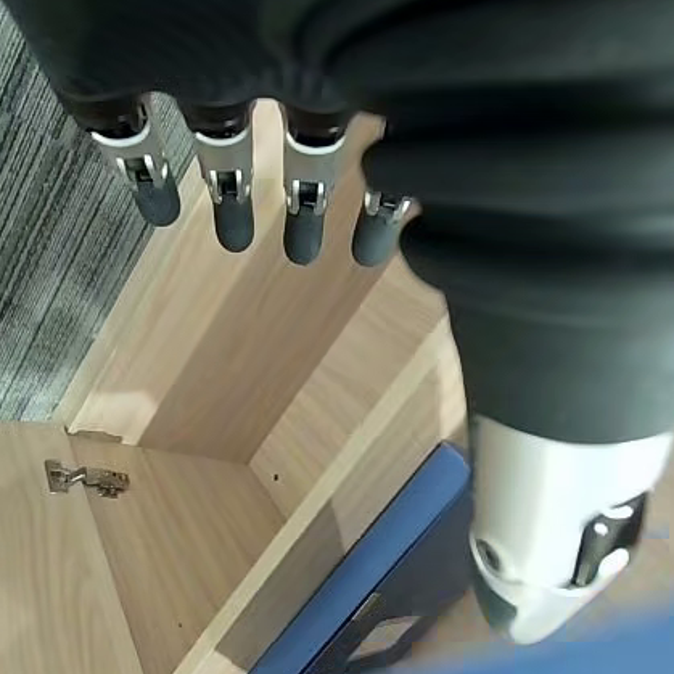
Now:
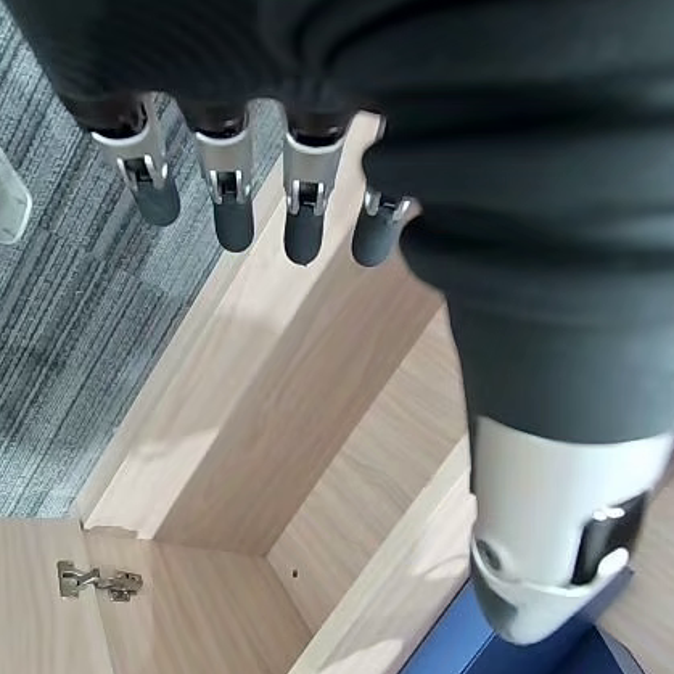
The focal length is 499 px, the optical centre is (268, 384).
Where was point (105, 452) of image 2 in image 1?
[85, 359]
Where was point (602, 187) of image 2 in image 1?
on the gripper
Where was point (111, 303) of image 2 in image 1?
[83, 198]
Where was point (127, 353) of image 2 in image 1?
[103, 255]
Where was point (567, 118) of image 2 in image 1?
on the gripper
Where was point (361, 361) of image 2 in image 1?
[342, 267]
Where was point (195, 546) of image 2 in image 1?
[178, 451]
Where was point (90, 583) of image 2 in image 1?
[78, 480]
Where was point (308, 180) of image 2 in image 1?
on the gripper
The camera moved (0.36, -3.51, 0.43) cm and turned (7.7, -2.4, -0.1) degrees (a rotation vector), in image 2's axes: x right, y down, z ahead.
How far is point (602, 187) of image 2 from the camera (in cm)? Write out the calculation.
Same point in image 1: it moves with the camera, so can't triangulate
Estimated depth ~ 4.2 cm
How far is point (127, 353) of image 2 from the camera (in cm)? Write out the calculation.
Same point in image 1: (103, 255)
Lens distortion: small
With the camera's turn undone = (103, 255) rotated by (-7.7, 2.4, 0.1) degrees = (130, 325)
Shift in y = 325 - 353 = -28 px
Pixels from centre = 325 - 384 = -59 px
Depth = (focal length * move down - pixels from centre * move ahead) / shift = (499 * (-3.51) - (-59) * 0.43) / (-28) = (-1751.49 - (-25.37)) / (-28) = -1726.12 / (-28) = 61.6 cm
